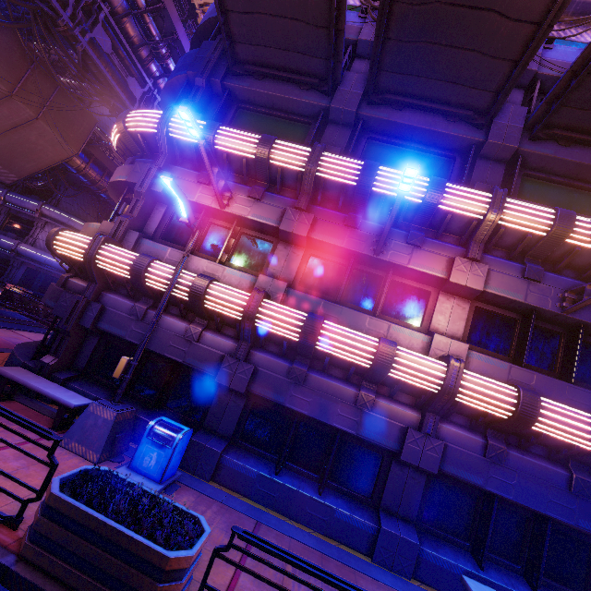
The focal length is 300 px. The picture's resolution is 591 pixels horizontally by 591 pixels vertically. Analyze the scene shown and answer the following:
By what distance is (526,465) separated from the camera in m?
6.88

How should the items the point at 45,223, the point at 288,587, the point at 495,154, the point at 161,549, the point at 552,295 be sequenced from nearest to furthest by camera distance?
1. the point at 161,549
2. the point at 288,587
3. the point at 552,295
4. the point at 495,154
5. the point at 45,223

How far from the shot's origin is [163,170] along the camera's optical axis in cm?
978

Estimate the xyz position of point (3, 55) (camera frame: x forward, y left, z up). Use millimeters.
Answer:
(14453, 14295, 11721)

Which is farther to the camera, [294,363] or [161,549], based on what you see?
[294,363]

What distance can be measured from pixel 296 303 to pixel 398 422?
4.00 metres

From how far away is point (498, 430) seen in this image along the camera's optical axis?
7168 mm

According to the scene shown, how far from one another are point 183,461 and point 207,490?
1.05 metres

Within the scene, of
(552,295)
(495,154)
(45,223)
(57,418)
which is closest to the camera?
(57,418)

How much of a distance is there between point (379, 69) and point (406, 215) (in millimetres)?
4689

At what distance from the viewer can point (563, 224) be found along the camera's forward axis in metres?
7.29

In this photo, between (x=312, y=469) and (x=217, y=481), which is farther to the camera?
(x=312, y=469)

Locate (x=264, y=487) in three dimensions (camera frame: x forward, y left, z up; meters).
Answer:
(7.29, 0.76, -4.72)

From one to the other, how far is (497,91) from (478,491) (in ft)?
35.5

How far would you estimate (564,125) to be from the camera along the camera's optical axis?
858 centimetres

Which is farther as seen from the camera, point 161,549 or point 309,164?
point 309,164

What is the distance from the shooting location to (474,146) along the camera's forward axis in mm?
9234

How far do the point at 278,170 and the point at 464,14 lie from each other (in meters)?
5.80

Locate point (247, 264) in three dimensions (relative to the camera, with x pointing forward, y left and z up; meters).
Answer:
(9.56, 1.57, 1.00)

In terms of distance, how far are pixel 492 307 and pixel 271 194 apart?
7.30 meters

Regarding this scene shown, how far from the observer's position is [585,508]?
6.59 meters

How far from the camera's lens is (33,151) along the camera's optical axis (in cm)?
1809

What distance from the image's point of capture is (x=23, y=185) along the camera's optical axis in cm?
2983
